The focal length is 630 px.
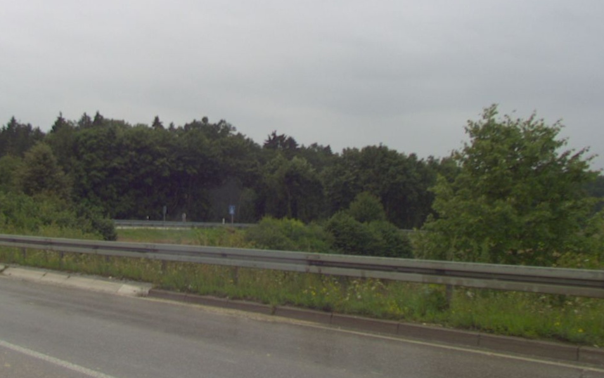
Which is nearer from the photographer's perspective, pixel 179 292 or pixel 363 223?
pixel 179 292

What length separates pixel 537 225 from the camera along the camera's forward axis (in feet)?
43.7

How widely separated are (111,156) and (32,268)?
63786 millimetres

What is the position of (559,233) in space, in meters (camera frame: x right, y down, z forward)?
(4.93, 0.87, 13.81)

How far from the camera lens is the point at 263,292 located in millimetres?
10726

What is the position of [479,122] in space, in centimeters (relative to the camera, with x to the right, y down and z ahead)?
(351, -132, 1405)

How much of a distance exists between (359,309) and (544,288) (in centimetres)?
229

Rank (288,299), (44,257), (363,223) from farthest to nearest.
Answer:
(363,223), (44,257), (288,299)

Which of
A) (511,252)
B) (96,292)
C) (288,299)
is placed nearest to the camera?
(288,299)

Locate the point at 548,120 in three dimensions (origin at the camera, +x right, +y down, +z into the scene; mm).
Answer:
(4821, -1338, 14109)

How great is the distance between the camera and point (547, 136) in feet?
45.9

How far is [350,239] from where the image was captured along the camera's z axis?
66689 millimetres

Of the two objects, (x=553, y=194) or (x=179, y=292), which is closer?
(x=179, y=292)

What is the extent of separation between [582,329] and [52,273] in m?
11.5

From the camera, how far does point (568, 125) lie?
13.9 meters

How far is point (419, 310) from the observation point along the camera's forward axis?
29.4 feet

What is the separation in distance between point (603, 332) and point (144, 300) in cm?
713

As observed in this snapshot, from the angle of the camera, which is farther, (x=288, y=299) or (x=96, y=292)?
(x=96, y=292)

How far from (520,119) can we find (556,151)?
3.03ft

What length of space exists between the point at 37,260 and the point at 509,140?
37.4 ft

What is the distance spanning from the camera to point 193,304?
10640 mm

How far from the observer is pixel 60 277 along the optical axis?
13.9m

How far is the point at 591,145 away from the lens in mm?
13551
